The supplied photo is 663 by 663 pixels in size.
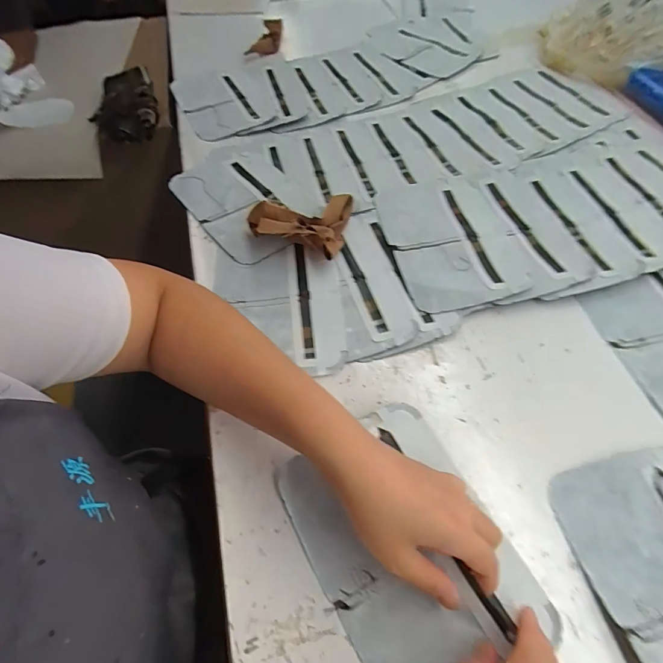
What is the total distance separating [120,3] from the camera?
2.976 feet

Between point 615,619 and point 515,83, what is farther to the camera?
point 515,83

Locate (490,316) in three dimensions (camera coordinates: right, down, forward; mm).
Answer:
(162, -15, 408)

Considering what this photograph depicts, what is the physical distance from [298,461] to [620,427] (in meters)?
0.278

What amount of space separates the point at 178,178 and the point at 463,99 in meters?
0.441

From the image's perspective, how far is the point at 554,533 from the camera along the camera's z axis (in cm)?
30.4

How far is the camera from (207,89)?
0.652 meters

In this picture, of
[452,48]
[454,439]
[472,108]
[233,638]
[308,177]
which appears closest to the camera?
[233,638]

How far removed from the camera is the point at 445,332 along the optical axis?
399 mm

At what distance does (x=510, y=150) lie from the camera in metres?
0.546

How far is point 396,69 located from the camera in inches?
26.40

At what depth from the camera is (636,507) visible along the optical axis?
0.308m

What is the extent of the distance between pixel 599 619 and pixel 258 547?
0.788 ft

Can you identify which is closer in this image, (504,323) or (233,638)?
(233,638)

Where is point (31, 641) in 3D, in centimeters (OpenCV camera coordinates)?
(-12.1, 12.5, 16.2)

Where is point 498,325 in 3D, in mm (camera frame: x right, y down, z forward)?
(167, -6, 403)

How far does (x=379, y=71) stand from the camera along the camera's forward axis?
25.40 inches

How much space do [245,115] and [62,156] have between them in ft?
0.939

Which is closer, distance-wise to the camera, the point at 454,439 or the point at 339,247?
the point at 454,439

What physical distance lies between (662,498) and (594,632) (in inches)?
4.52

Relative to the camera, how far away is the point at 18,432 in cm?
20.1

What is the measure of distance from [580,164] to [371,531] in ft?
1.725

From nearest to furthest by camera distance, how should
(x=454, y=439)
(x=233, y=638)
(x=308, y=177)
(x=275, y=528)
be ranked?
(x=233, y=638) < (x=275, y=528) < (x=454, y=439) < (x=308, y=177)
